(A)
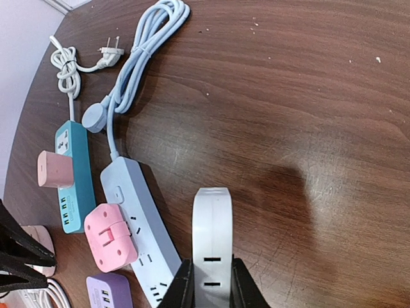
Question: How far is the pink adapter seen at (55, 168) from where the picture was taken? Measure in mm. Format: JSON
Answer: {"answer_mm": 218}

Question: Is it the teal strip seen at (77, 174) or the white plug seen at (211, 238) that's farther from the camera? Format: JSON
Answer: {"answer": "teal strip"}

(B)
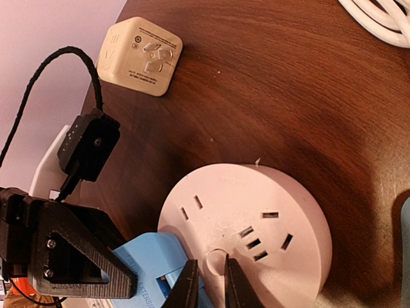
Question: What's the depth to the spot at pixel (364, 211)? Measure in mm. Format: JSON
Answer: {"answer_mm": 83}

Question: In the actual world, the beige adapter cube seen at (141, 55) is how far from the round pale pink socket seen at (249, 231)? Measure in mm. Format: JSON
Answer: {"answer_mm": 145}

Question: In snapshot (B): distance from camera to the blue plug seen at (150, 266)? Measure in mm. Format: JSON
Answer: {"answer_mm": 99}

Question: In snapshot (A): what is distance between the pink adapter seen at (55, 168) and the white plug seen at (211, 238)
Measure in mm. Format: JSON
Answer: {"answer_mm": 231}

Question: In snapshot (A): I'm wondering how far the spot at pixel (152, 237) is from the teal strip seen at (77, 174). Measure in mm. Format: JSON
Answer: {"answer_mm": 146}

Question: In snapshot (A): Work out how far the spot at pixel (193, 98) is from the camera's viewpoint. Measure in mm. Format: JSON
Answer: {"answer_mm": 227}

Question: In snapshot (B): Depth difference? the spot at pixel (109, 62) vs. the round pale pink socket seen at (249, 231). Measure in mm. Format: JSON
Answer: {"answer_mm": 56}

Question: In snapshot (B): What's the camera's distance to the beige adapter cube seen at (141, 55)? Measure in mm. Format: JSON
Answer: {"answer_mm": 154}

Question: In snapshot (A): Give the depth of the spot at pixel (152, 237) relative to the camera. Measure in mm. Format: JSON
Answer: {"answer_mm": 184}

